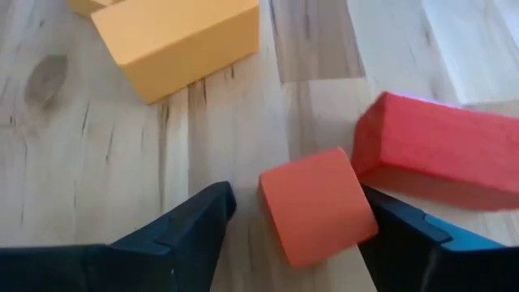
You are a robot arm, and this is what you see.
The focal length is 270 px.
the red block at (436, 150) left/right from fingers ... 1.8 in right.
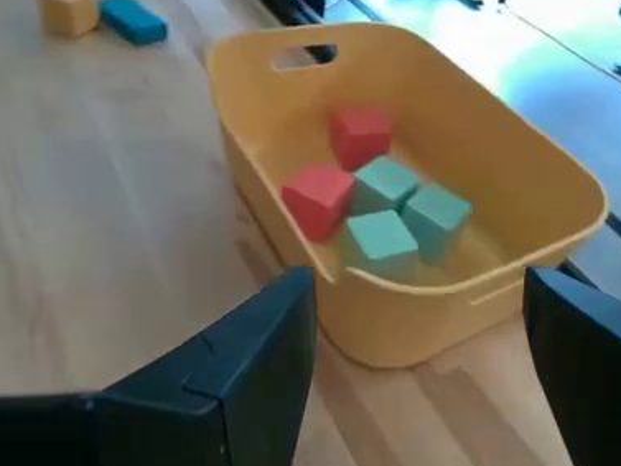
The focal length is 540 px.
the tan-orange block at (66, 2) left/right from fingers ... 9.8 in left.
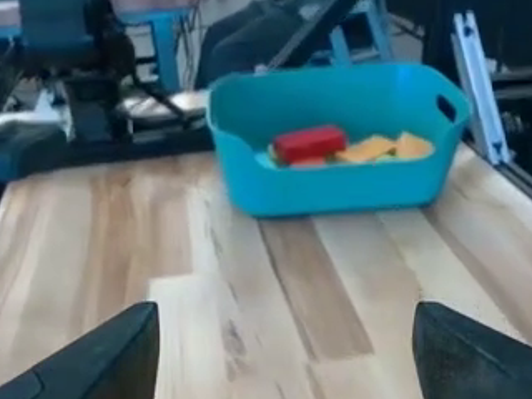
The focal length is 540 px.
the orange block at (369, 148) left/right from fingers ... 4.2 in right.
